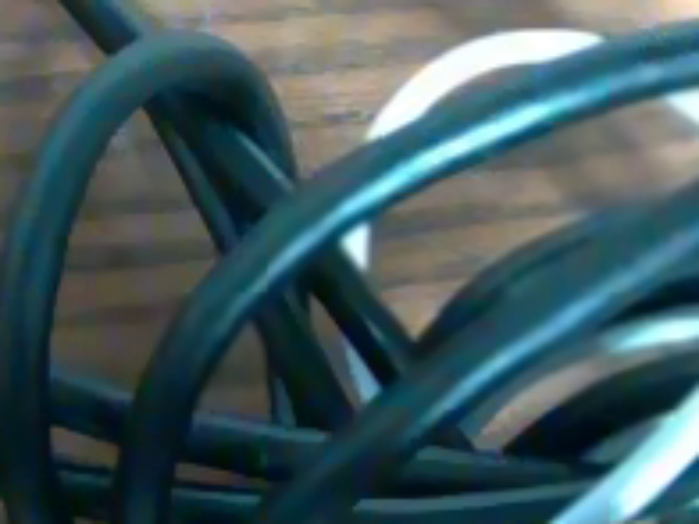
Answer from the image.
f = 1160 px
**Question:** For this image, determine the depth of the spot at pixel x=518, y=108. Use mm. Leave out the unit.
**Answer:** 88

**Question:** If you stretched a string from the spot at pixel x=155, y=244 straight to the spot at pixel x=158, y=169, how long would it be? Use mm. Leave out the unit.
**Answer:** 9

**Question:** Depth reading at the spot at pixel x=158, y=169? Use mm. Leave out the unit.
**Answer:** 128

